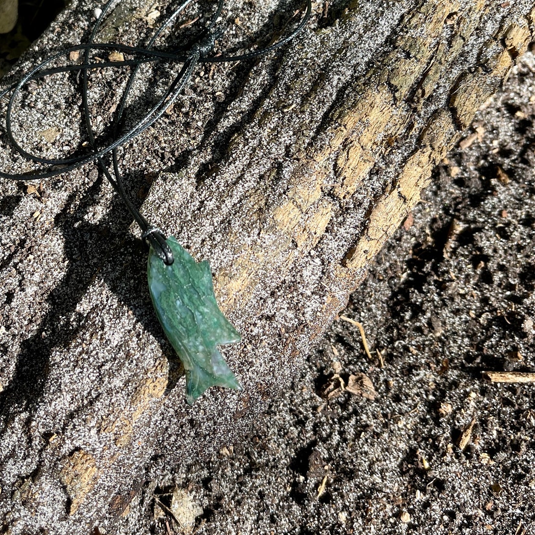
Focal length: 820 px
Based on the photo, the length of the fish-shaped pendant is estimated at 0.043 meters.
